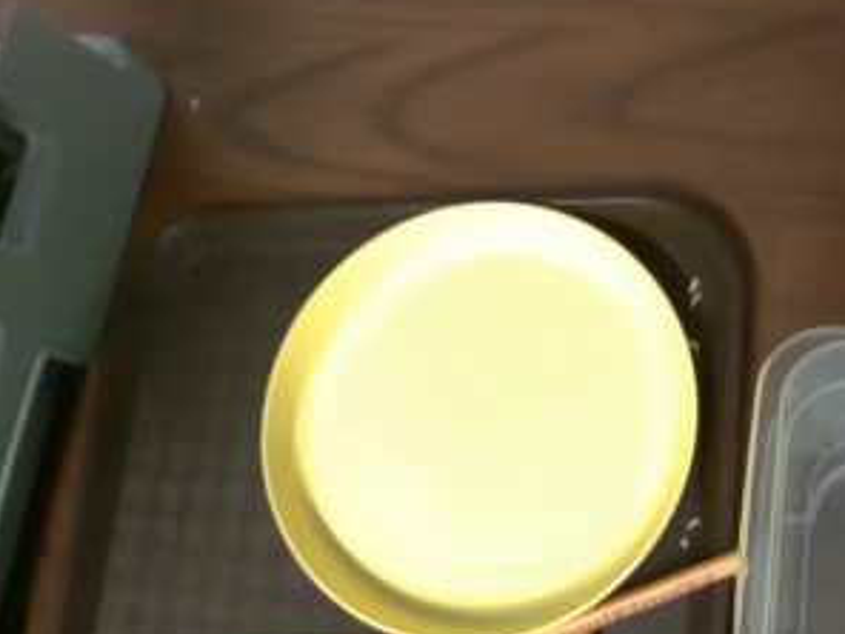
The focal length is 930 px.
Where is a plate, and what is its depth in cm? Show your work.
Location: (481, 421)
Edges: (264, 425), (695, 425)
Size in the image = 695 - 264 = 431 px
True size ≈ 18.4 cm
Depth = focal length * true size / size in the image = 930 * 18.4 / 431 = 39.7 cm
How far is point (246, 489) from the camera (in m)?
0.428
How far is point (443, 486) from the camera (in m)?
0.395
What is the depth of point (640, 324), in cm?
37.5
